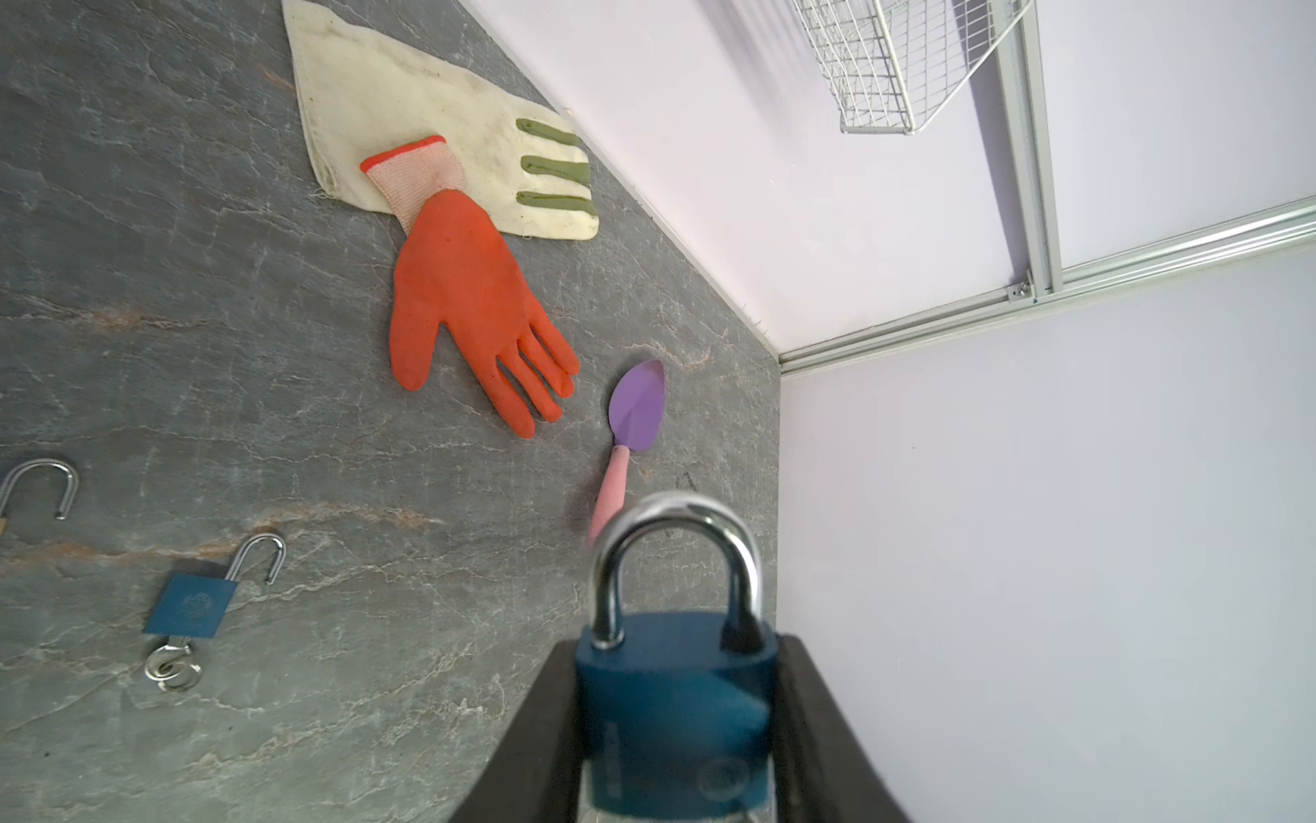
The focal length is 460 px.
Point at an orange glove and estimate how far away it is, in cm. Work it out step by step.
Position in the image: (469, 298)
Opposite edges: (390, 334), (514, 259)
Apparent size = √((514 − 390)² + (334 − 259)²) = 145 px
Actual size ≈ 11.4 cm
Depth = focal length × actual size / apparent size = 460 × 11.4 / 145 = 36.2 cm
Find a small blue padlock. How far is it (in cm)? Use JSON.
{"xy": [189, 605], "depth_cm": 21.4}
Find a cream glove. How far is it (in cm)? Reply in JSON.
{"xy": [427, 108], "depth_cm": 35.5}
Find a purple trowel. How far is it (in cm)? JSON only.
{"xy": [638, 410], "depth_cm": 49.0}
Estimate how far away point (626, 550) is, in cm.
8.6
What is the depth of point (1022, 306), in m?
0.657
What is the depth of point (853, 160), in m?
0.542
